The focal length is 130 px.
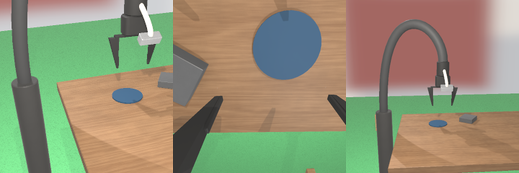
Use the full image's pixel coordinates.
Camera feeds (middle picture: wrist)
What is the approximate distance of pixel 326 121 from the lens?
9.79 inches

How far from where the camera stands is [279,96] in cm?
21.9

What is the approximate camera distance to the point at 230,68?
19.2 cm

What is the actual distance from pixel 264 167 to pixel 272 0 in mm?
2264

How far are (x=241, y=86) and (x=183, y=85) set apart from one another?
3.24 inches

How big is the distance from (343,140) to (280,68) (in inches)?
76.37

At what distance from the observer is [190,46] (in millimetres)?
176

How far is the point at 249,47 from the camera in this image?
17.6 cm

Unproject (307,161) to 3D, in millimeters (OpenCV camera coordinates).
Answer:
(713, 1120, 1901)

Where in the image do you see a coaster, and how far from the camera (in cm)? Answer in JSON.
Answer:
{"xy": [287, 44], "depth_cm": 17.0}

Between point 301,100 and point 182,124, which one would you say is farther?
point 182,124

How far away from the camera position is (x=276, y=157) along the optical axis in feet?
6.02

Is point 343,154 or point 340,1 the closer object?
point 340,1

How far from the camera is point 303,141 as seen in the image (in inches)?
65.31

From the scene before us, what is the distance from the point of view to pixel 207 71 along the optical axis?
0.20 m

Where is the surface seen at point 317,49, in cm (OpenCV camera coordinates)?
(7.9, -5.0, 17.3)

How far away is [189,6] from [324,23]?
16.4cm

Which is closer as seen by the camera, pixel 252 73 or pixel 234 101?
pixel 252 73
